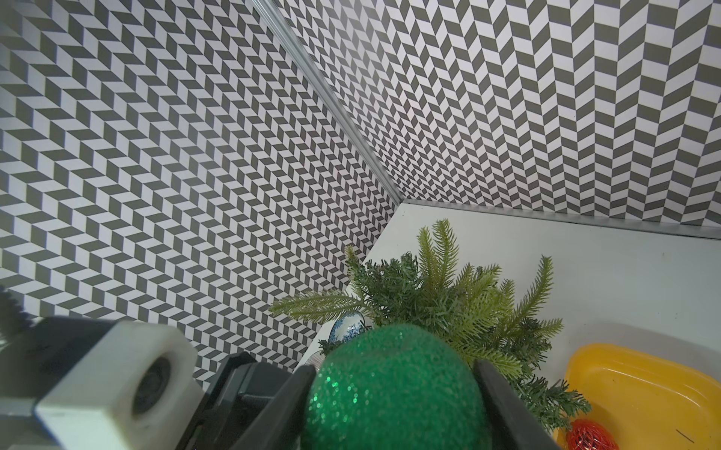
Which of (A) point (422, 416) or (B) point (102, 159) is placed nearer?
(A) point (422, 416)

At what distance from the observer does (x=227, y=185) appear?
63.1cm

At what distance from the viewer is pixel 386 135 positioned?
2.354 ft

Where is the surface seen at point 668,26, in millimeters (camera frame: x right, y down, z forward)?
(332, -218, 282)

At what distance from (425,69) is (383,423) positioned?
55.9cm

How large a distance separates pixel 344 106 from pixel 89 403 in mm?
768

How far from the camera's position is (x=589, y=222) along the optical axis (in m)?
0.52

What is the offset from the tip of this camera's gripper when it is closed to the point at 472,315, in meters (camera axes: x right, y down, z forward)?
(0.081, 0.013, 0.113)

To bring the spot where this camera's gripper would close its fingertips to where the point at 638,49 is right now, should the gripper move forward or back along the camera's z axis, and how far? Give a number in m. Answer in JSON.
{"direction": "forward", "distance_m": 0.214}

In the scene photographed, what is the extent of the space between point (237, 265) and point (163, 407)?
66.1 centimetres

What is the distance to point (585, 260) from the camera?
1.606 ft

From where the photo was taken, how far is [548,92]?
39.8 centimetres

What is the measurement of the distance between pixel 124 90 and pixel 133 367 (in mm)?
651

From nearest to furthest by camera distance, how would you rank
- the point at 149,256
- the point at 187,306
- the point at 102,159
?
the point at 102,159 → the point at 149,256 → the point at 187,306

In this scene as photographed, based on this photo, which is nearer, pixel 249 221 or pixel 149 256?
pixel 149 256

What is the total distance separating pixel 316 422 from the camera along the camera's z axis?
0.07 meters

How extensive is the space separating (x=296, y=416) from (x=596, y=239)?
2.072ft

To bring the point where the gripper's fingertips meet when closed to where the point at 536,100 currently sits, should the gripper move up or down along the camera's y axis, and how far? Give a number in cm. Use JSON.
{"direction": "up", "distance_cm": 25.5}

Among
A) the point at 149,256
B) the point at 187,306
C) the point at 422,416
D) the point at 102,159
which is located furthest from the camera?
the point at 187,306

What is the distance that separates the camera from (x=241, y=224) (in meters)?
0.67

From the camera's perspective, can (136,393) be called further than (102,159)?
No

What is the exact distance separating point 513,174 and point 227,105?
0.68 meters

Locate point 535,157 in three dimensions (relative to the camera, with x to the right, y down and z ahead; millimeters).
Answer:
(318, -138, 494)

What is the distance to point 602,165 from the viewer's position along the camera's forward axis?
1.424ft

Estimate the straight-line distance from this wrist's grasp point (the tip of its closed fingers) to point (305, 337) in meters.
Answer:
0.85

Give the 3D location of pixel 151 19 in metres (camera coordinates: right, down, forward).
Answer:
(-0.436, -0.391, 0.495)

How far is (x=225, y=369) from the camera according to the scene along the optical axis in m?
0.08
